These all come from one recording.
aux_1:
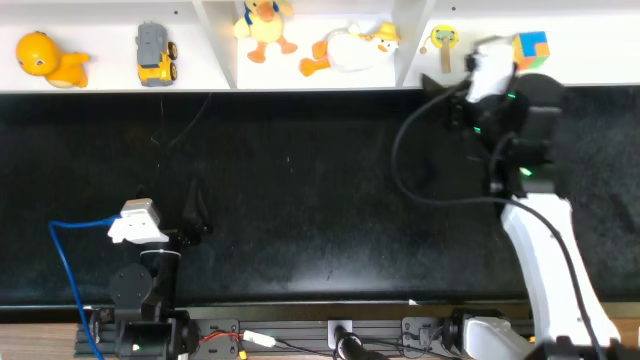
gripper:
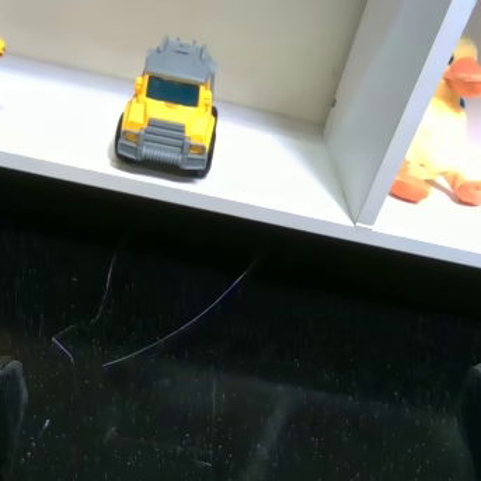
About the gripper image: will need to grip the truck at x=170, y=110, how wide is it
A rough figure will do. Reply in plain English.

The truck at x=170, y=110: about 53 millimetres.

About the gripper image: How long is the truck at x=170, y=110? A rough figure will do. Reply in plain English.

79 millimetres, roughly.

